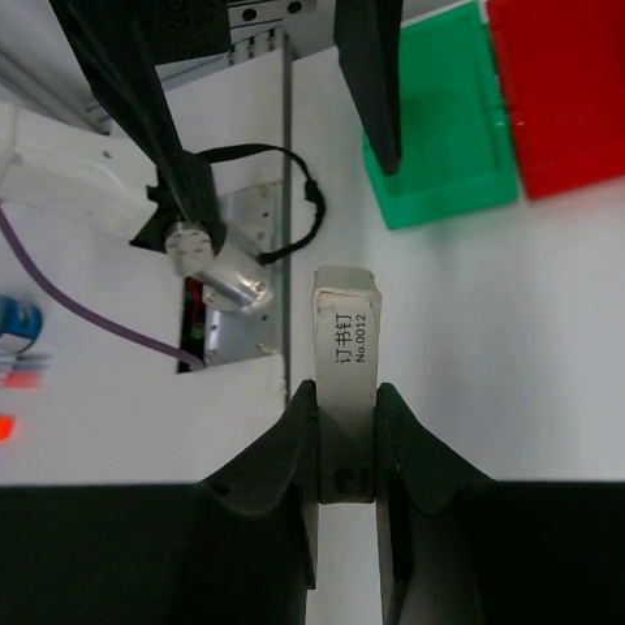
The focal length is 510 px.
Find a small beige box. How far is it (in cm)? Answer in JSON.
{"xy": [347, 319], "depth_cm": 11.4}
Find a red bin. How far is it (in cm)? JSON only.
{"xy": [597, 98], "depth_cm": 46.6}
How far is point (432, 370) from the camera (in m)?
0.443
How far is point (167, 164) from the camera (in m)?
0.173
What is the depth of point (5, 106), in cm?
33.0
